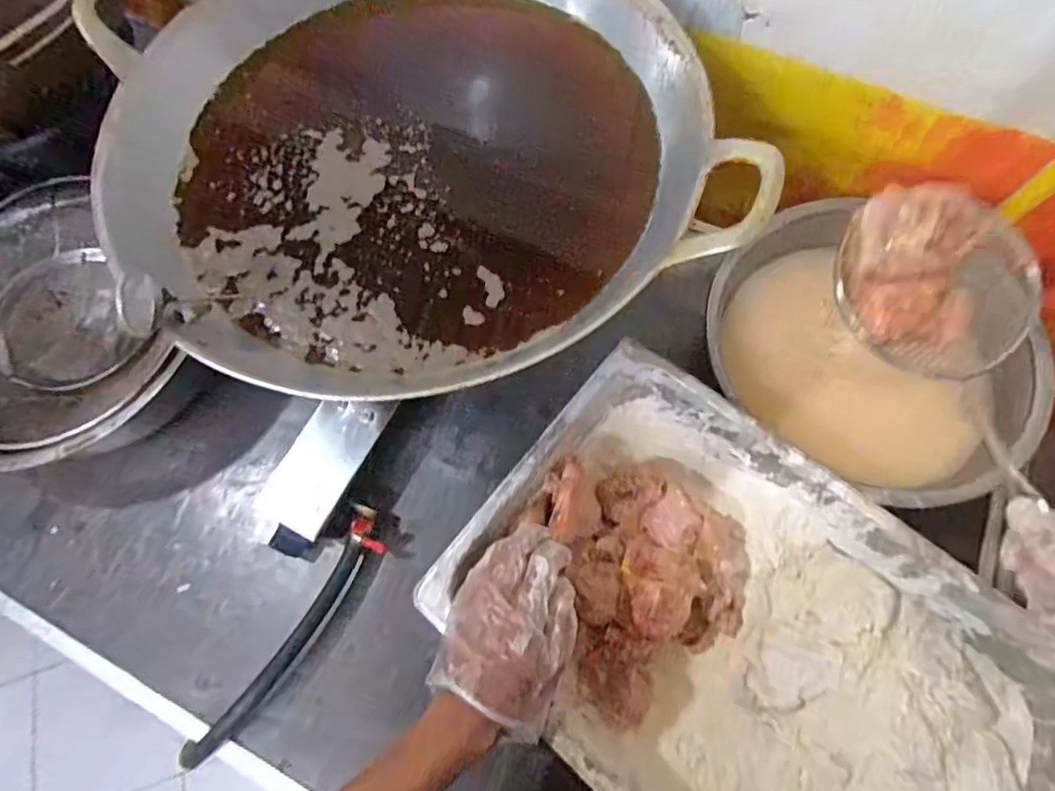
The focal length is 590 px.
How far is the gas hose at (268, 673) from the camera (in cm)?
60.6
